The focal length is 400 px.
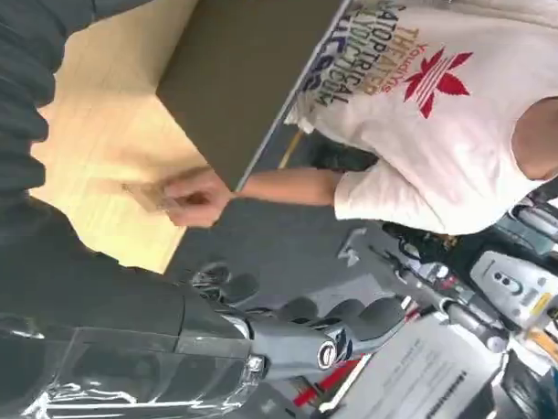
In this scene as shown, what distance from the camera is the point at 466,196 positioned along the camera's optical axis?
0.619 metres

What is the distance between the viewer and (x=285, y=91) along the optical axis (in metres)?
0.286

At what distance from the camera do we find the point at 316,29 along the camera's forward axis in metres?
0.275

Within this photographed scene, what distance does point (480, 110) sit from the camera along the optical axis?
59.1 centimetres

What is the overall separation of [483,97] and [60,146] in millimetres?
585

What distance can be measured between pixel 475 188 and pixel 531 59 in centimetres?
21.0

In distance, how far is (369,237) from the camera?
3.518m

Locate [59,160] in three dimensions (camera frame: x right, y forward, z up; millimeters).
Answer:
(-245, 463, 55)

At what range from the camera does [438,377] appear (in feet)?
20.901

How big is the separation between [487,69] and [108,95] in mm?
540

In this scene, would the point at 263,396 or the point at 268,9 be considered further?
the point at 263,396

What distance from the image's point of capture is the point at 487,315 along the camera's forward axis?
1.856 metres

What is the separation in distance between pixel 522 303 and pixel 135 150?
5.792 feet

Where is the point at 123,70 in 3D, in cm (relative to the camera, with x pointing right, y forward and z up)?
(-17.1, 45.2, 15.4)

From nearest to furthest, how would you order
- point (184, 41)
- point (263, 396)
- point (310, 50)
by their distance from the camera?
point (310, 50) < point (184, 41) < point (263, 396)

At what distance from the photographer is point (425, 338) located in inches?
259.83

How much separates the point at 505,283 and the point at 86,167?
5.841ft

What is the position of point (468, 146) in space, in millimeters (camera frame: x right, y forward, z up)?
(299, 597, 99)

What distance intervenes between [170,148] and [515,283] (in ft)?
5.560

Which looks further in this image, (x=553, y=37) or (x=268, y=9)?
(x=553, y=37)

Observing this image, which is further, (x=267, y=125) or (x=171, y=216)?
(x=171, y=216)

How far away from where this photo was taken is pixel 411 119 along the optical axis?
0.639 m

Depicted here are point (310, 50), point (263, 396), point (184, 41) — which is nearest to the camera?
point (310, 50)
